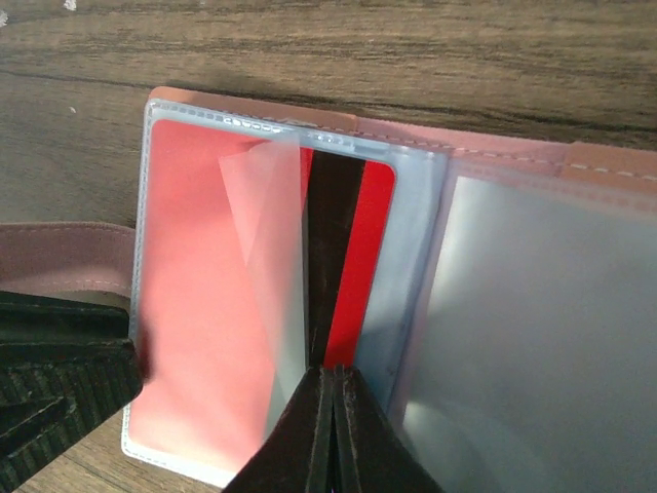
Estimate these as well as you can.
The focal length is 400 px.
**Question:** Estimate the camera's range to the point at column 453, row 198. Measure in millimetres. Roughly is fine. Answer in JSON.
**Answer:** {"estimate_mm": 78}

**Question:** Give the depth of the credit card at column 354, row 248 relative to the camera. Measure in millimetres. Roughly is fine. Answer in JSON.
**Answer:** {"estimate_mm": 84}

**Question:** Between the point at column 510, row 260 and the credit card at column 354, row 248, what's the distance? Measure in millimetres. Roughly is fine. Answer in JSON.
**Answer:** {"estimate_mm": 30}

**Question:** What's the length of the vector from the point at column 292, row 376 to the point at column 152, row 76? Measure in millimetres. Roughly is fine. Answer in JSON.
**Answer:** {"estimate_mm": 89}

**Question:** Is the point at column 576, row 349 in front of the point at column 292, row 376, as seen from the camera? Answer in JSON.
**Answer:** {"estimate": true}

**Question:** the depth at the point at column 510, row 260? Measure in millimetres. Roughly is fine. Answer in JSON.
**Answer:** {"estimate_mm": 75}

